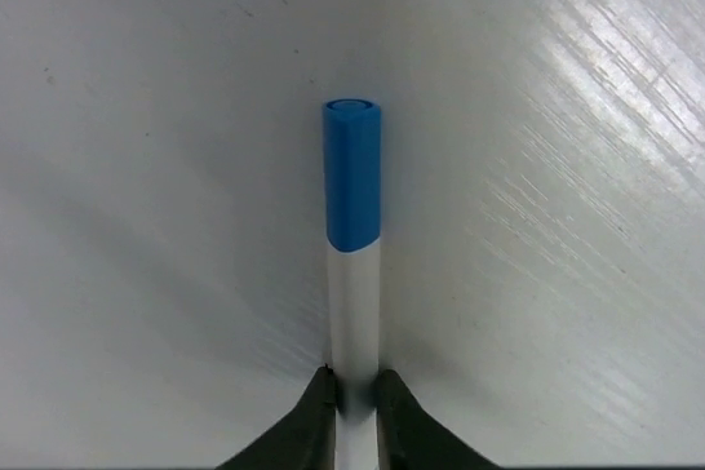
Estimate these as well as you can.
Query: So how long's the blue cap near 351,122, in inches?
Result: My estimate is 1.3 in.
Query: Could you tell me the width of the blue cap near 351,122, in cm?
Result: Something like 1.2 cm.
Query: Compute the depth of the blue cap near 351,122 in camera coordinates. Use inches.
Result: It's roughly 3.8 in from the lens.
